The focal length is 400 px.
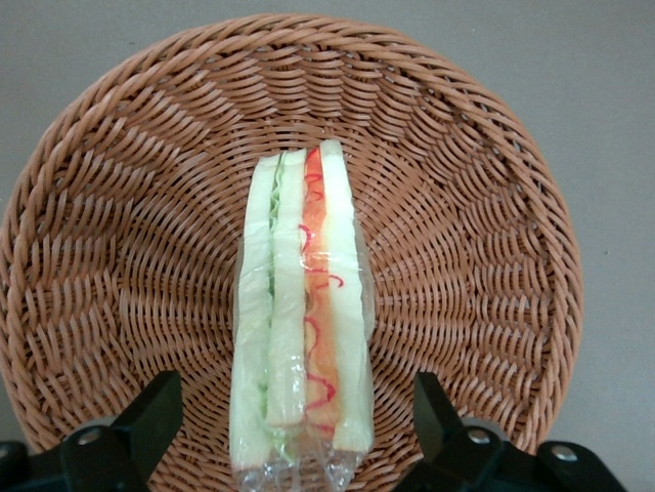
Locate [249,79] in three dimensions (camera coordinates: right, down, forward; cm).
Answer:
(-4.1, -8.7, 20.0)

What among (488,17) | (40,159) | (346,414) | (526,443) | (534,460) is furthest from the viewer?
(488,17)

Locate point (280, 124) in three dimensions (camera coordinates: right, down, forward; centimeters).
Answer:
(-2.8, -7.3, 22.7)

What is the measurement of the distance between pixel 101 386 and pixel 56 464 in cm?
14.6

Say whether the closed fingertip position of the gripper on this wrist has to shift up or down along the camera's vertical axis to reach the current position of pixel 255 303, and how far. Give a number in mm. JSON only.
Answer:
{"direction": "up", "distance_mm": 33}

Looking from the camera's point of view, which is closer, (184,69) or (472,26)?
(184,69)

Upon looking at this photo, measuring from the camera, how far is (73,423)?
0.690ft

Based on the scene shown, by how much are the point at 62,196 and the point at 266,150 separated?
0.347ft

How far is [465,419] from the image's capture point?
0.222m

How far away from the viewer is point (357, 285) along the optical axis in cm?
15.5

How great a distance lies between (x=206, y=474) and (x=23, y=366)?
4.66 inches

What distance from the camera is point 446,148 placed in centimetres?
21.2

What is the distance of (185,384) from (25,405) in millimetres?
78

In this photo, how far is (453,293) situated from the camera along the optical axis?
24.4 centimetres

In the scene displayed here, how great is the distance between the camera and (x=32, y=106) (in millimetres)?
232

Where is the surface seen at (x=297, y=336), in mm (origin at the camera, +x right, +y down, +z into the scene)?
(-12, 30, 141)

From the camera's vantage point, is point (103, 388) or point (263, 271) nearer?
point (263, 271)

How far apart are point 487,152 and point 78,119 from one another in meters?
0.197

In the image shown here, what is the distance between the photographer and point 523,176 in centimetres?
19.1

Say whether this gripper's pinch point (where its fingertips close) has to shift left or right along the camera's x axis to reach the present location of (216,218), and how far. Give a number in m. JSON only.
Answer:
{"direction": "left", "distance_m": 0.055}

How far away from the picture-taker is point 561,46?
0.243 meters

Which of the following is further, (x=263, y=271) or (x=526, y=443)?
(x=526, y=443)

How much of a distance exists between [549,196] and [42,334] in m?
0.267

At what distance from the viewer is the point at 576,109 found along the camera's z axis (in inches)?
9.78

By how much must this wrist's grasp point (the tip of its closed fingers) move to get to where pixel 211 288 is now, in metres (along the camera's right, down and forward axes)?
(-0.060, -0.030, 0.077)

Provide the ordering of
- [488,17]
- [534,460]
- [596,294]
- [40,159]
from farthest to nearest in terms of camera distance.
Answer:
[596,294] → [488,17] → [40,159] → [534,460]

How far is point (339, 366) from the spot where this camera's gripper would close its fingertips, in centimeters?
3.3
